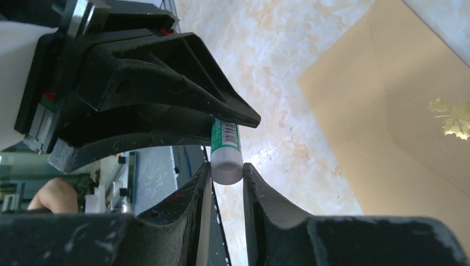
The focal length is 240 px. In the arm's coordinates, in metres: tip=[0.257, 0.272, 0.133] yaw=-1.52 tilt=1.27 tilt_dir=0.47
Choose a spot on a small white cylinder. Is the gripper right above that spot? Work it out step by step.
Small white cylinder: at (225, 149)
Going straight down, the gripper lands at: (333, 172)
Error right in the image ≈ 0.008 m (as if seen from straight overhead; perspective puts the point's pixel left of the landing spot)
Error up in the image ≈ 0.010 m
Image right, in the arm's axes = (cos(yaw), sin(yaw)) = (cos(-1.52), sin(-1.52)) = (0.051, -0.999)
Image up, in the arm's axes = (-sin(yaw), cos(yaw)) = (0.999, 0.051)
Move = error right × image right + error up × image up = 0.008 × (0.051, -0.999) + 0.010 × (0.999, 0.051) = (0.010, -0.007) m
Goal = tip + move = (0.257, 0.272) + (0.010, -0.007) = (0.267, 0.265) m
Length of the move = √(0.010² + (-0.007)²) = 0.012 m
Lined up (within 0.02 m)? 0.012 < 0.02, so yes
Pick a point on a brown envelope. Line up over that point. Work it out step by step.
Brown envelope: at (386, 84)
Going straight down, the gripper lands at: (333, 172)
Error right in the image ≈ 0.055 m
Error up in the image ≈ 0.068 m
Image right, in the arm's axes = (cos(yaw), sin(yaw)) = (cos(-1.52), sin(-1.52)) = (0.051, -0.999)
Image up, in the arm's axes = (-sin(yaw), cos(yaw)) = (0.999, 0.051)
Move = error right × image right + error up × image up = 0.055 × (0.051, -0.999) + 0.068 × (0.999, 0.051) = (0.071, -0.051) m
Goal = tip + move = (0.257, 0.272) + (0.071, -0.051) = (0.328, 0.221) m
Length of the move = √(0.071² + (-0.051)²) = 0.087 m
Lined up already (within 0.02 m)? 0.087 ≥ 0.02, so no
